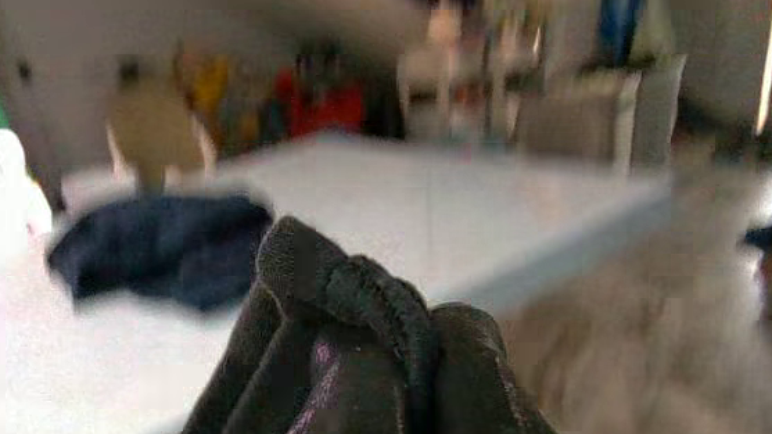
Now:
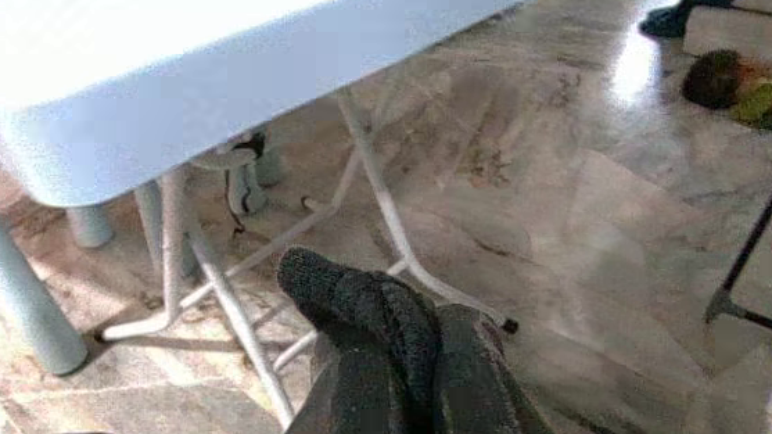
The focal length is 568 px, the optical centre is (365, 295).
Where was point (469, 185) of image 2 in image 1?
hidden
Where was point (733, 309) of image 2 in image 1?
out of view
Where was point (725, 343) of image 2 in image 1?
out of view
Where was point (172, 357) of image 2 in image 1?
out of view
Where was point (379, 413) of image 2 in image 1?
on the gripper
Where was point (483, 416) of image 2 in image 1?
on the gripper
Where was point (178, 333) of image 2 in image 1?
out of view
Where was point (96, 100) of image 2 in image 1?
out of view
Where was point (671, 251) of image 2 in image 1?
out of view
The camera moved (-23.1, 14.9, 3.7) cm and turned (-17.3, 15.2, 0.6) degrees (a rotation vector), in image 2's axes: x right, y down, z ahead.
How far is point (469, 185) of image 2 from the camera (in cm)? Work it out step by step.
Match in image 1: hidden, so can't triangulate
Depth by eye: about 131.0 cm
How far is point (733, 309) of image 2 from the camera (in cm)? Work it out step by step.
Match in image 1: out of view, so can't triangulate
Depth by eye: about 99.1 cm
